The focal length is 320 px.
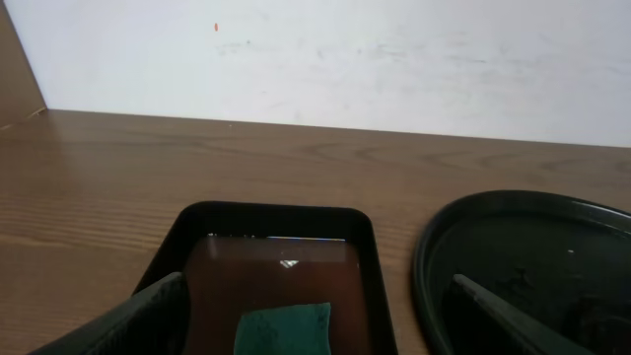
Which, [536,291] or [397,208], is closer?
[536,291]

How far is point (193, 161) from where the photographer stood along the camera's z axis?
0.468 metres

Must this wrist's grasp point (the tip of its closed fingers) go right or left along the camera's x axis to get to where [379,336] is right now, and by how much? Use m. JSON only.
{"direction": "right", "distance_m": 0.047}

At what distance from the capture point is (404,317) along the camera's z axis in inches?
10.61

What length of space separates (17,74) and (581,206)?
34.53 inches

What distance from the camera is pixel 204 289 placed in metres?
0.281

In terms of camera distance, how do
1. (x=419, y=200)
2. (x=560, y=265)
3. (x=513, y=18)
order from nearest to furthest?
(x=560, y=265) → (x=419, y=200) → (x=513, y=18)

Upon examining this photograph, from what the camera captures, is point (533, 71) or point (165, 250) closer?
point (165, 250)

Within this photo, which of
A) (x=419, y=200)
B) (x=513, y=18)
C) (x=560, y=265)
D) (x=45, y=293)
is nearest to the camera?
(x=45, y=293)

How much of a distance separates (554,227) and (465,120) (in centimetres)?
26.6

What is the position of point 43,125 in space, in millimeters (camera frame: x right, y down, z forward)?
(-469, -90, 542)

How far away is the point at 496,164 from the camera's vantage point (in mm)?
516

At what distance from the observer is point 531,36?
1.677ft

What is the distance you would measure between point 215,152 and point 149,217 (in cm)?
16.4

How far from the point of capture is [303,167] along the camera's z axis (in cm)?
47.2

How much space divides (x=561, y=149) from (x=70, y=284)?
0.740 meters

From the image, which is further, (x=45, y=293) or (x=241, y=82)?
(x=241, y=82)

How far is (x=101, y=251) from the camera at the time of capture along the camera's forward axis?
1.015 feet

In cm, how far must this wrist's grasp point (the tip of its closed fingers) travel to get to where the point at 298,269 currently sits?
21.8

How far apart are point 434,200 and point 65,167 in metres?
0.501

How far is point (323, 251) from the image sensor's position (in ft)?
1.072

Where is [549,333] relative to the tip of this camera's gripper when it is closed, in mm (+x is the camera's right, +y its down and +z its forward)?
(46, -3, -33)

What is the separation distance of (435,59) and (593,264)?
36.3cm

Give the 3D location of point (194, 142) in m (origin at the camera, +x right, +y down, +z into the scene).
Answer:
(-0.201, -0.058, 0.520)

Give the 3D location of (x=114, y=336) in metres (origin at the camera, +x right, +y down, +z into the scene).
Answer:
(-0.039, 0.031, 0.061)

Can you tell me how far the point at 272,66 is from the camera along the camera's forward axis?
1.790 ft

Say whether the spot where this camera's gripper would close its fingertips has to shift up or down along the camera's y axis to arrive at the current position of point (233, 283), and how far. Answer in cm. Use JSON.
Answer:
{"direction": "down", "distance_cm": 6.1}
